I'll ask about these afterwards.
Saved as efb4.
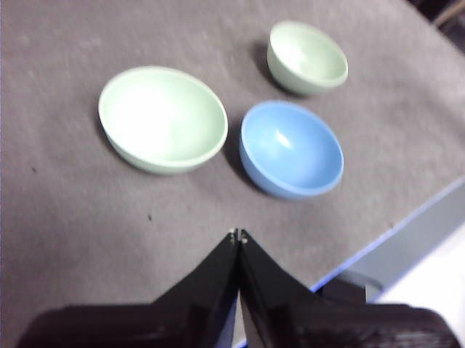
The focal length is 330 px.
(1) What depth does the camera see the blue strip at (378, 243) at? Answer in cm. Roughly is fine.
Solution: About 46 cm
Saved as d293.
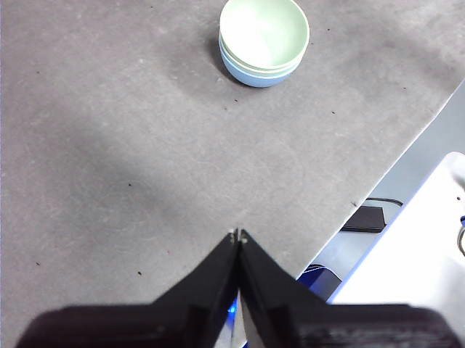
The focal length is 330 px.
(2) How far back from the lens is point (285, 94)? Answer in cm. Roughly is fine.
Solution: About 57 cm
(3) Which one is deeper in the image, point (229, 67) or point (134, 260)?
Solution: Point (229, 67)
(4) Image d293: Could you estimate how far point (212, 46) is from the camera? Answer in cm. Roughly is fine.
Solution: About 59 cm
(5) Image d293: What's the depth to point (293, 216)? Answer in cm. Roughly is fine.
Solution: About 48 cm
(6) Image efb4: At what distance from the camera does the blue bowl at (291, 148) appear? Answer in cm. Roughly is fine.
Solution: About 46 cm
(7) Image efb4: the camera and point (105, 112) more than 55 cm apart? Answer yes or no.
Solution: No
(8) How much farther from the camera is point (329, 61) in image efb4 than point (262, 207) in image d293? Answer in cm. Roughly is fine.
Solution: 7 cm
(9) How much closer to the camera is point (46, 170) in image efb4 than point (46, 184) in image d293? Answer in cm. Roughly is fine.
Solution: 11 cm
